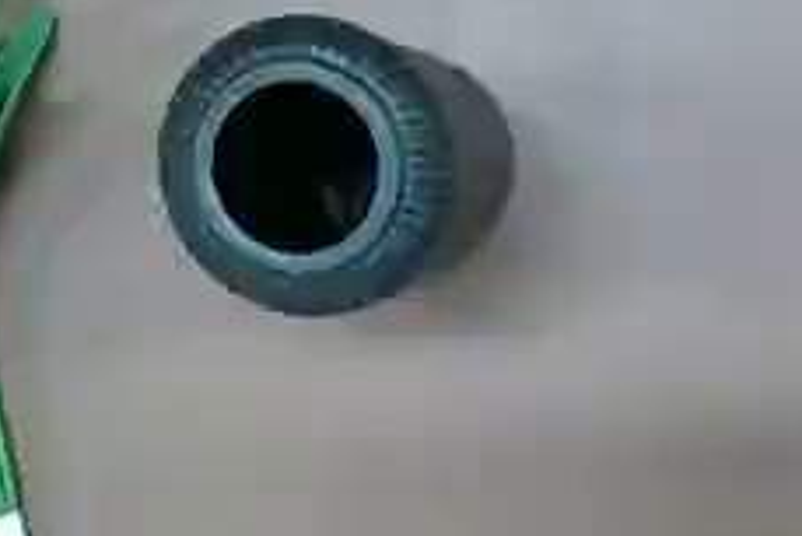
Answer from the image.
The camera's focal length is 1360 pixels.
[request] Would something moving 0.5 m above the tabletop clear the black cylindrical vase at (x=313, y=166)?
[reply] Yes
